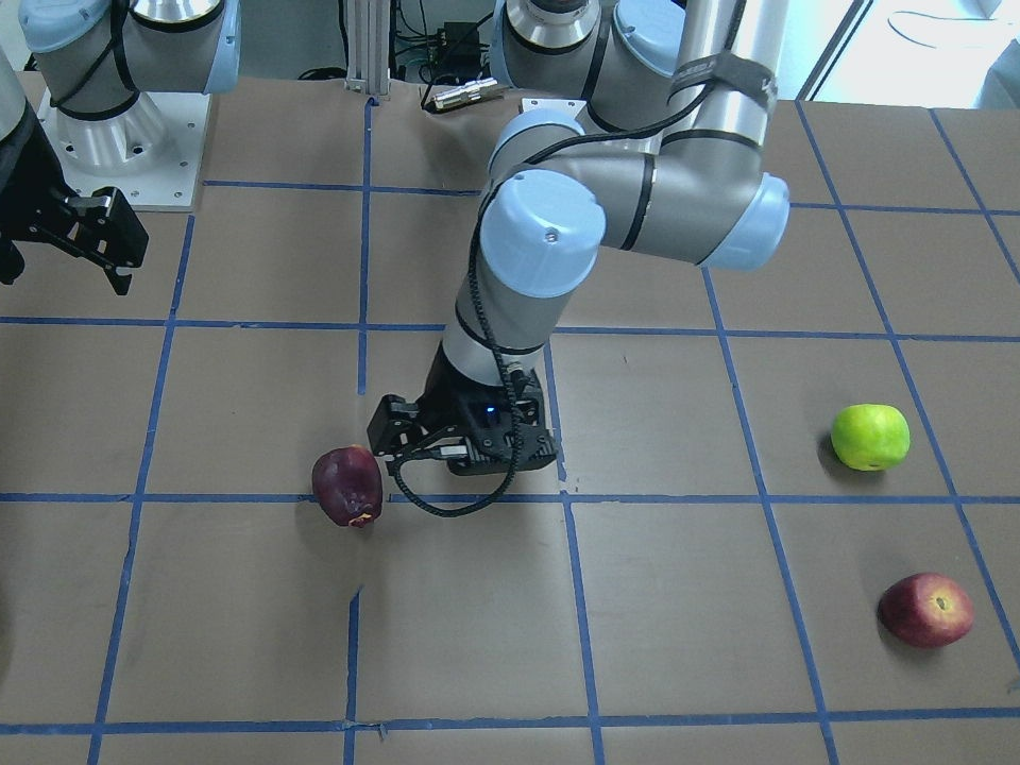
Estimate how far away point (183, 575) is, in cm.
80.2
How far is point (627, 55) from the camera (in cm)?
93.6
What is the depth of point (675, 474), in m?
0.889
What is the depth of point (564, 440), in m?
0.903
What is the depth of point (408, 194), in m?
1.090
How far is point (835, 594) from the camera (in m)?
0.828
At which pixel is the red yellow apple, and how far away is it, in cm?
(928, 610), 75.8 cm
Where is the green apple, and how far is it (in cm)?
(869, 438), 84.6 cm
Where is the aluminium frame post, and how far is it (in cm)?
(369, 22), 109.0 cm
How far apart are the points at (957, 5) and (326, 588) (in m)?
3.262
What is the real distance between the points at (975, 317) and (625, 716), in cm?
76.6
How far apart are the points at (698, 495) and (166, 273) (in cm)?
73.9
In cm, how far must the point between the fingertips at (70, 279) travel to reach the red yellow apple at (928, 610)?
87.7
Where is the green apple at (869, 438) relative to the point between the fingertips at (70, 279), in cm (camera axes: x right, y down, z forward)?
79.6, 14.5, 24.7
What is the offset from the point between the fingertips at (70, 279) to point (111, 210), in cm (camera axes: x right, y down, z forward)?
7.1, -3.4, -9.1
